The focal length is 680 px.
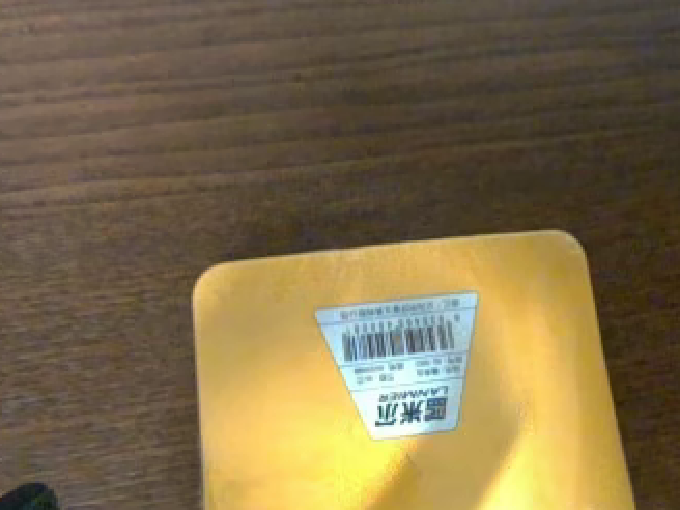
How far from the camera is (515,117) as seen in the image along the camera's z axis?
158mm

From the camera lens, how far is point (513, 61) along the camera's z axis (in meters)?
0.161

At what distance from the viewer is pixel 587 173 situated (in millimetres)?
154

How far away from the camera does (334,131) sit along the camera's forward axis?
15.6 cm

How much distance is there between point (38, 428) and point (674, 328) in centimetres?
13.7

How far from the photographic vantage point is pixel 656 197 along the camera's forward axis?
0.152 metres

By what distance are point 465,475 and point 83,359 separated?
0.081 m

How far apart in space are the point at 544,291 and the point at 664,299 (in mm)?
35

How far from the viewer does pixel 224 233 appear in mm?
150

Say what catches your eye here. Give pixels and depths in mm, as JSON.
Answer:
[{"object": "yellow spiral notebook", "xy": [401, 446], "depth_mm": 123}]

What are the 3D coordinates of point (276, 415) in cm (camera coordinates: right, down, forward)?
(-1.2, 3.0, 12.6)

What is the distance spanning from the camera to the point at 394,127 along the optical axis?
15.7 centimetres

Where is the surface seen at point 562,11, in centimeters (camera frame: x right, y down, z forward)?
(5.6, -6.1, 16.5)

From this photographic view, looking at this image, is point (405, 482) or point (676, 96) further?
point (676, 96)

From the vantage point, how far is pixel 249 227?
15.0 cm

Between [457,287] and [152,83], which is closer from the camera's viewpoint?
[457,287]

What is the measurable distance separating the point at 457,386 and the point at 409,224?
0.133 feet
